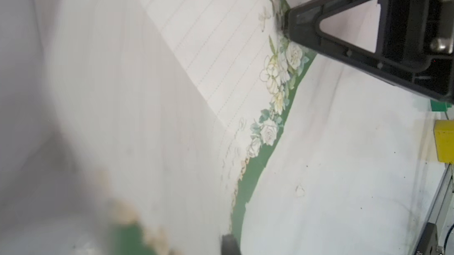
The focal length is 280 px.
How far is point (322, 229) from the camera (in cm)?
19.0
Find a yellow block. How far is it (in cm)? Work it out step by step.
Position in the image: (446, 128)
Edges: (445, 120), (452, 163)
Size in pixels = sqrt((452 - 445)**2 + (163 - 120)**2) = 44 px
Physical size ~ 6.7 cm
Depth = focal length * physical size / size in pixels = 280 * 6.7 / 44 = 42.6 cm
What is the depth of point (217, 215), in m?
0.124
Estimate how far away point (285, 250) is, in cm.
16.0
